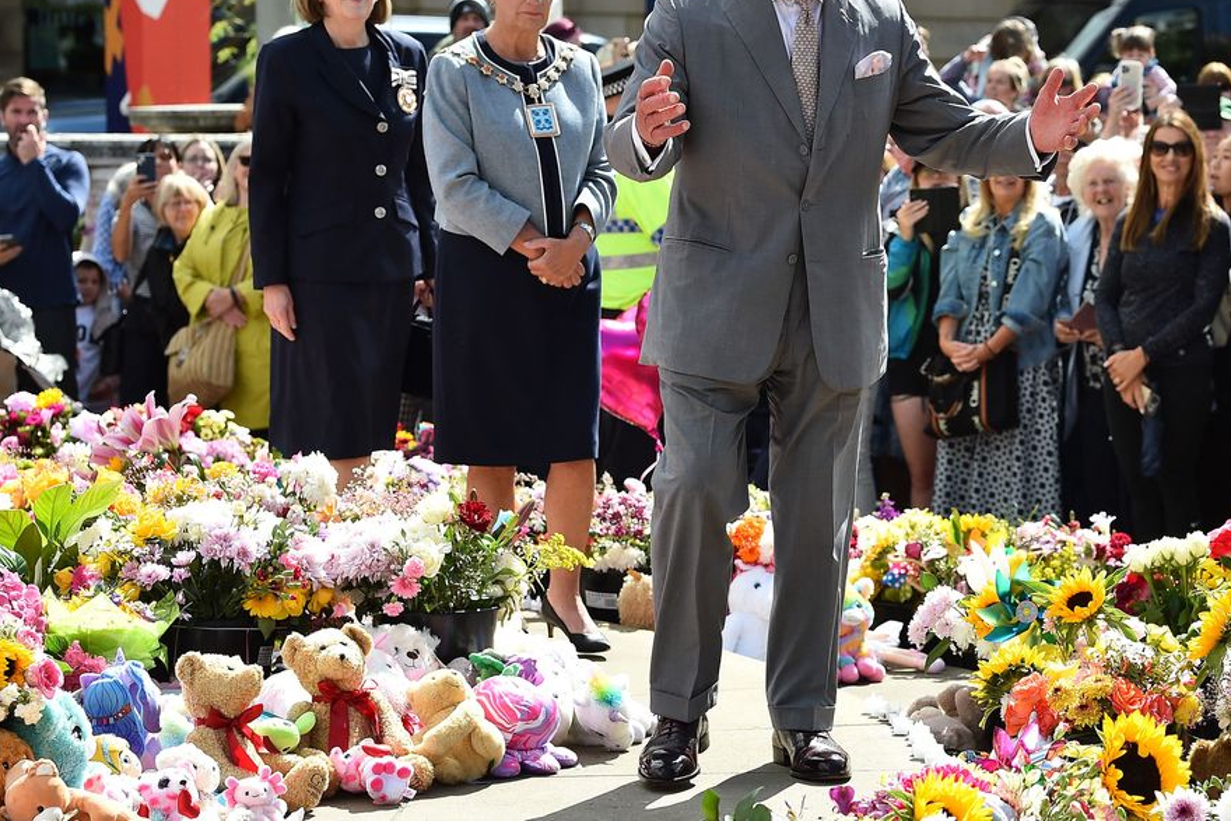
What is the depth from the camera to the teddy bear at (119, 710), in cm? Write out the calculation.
Opposite edges: (121, 652), (145, 769)
Physical size across the view ≈ 25.5 cm
Size in pixels = √((145 - 121)² + (769 - 652)²) = 119 px
Focal length ≈ 5240 px
Distance = focal length · physical size / size in pixels = 5240 · 25.5 / 119 = 1122.9 cm
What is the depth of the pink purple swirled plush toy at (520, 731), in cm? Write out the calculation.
Opposite edges: (513, 675), (536, 775)
Physical size across the view ≈ 24.1 cm
Size in pixels = √((536 - 513)² + (775 - 675)²) = 103 px
Distance = focal length · physical size / size in pixels = 5240 · 24.1 / 103 = 1226.1 cm
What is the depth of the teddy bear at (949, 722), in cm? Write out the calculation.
Opposite edges: (907, 715), (982, 715)
Physical size across the view ≈ 19.0 cm
Size in pixels = 982 - 907 = 75 px
Distance = focal length · physical size / size in pixels = 5240 · 19.0 / 75 = 1327.5 cm
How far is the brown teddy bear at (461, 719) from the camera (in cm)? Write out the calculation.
Opposite edges: (417, 681), (481, 778)
Physical size across the view ≈ 26.8 cm
Size in pixels = √((481 - 417)² + (778 - 681)²) = 116 px
Distance = focal length · physical size / size in pixels = 5240 · 26.8 / 116 = 1210.6 cm
